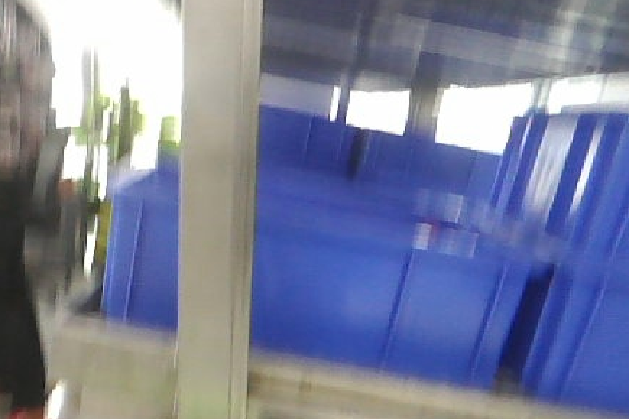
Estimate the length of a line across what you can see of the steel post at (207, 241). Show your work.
Actual span ≈ 6.4 cm
Edge pixels: (178, 241), (253, 242)
Span in the image = √((253 - 178)² + (242 - 241)²) = 75 px
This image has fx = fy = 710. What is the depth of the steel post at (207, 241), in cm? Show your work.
Distance from the camera = focal length × actual span / span in the image = 710 × 6.4 / 75 = 60.6 cm
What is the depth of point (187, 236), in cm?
60.7
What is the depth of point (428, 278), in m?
0.760
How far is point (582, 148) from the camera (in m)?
0.741
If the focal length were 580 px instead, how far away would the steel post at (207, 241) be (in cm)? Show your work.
Distance from the camera = focal length × actual span / span in the image = 580 × 6.4 / 75 = 49.5 cm
